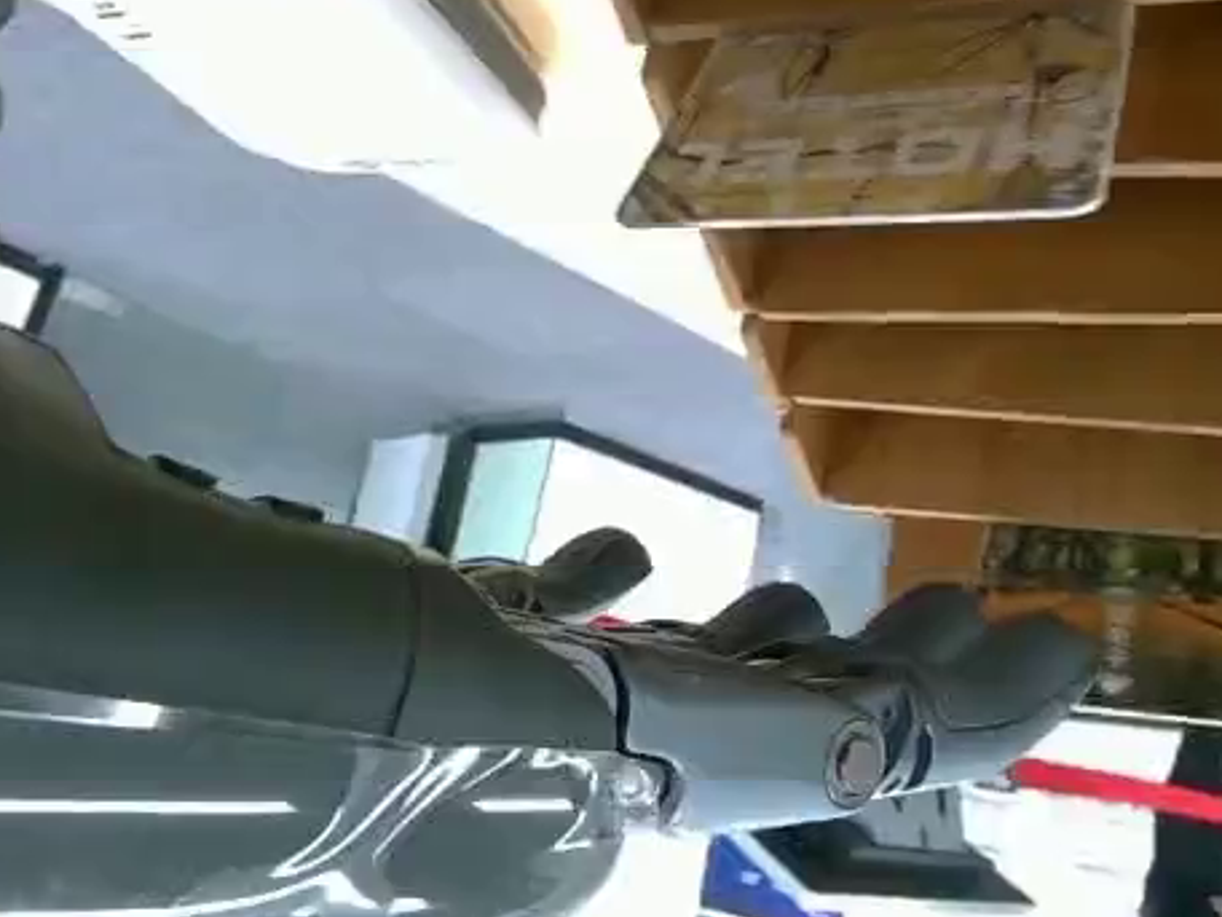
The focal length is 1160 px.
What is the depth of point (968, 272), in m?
0.186
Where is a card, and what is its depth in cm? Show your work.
Location: (885, 108)
Edges: (664, 122), (1120, 104)
Size in the image = sqrt((1120 - 664)**2 + (122 - 104)**2) = 456 px
Actual size ~ 5.6 cm
Depth = focal length * actual size / size in the image = 1160 * 5.6 / 456 = 14.2 cm
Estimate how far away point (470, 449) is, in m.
3.777
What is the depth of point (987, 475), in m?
0.221
